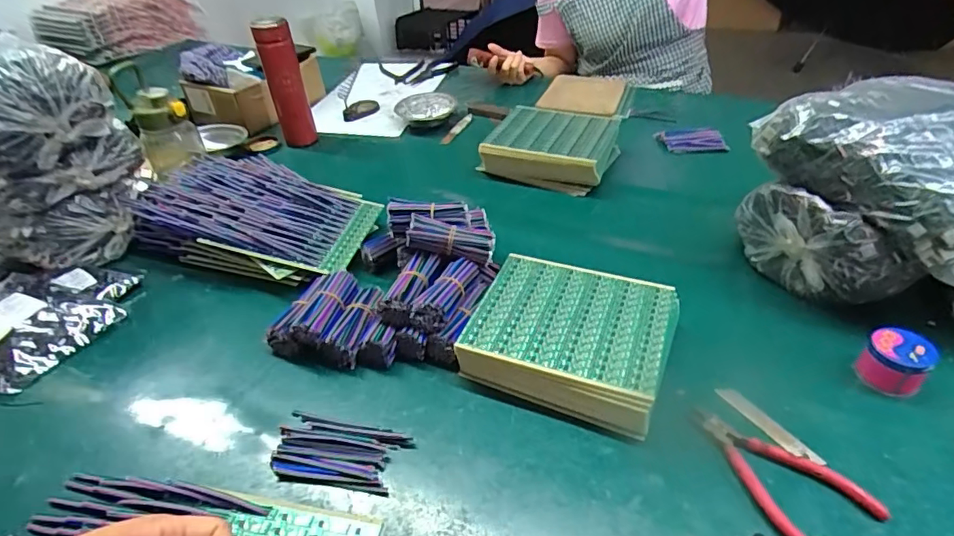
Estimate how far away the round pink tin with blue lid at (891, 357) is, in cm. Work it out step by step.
Edge pixels: (869, 334), (933, 369)
Real size ≈ 7.2 cm
Apparent size = √((933 − 869)² + (369 − 334)²) = 73 px
Focal length ≈ 510 px
Distance from the camera = focal length × real size ÷ apparent size = 510 × 7.2 ÷ 73 = 50.3 cm
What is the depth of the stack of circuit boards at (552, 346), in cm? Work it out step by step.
Edge pixels: (469, 317), (664, 371)
Real size ≈ 22.0 cm
Apparent size = √((664 − 469)² + (371 − 317)²) = 202 px
Distance from the camera = focal length × real size ÷ apparent size = 510 × 22.0 ÷ 202 = 55.5 cm
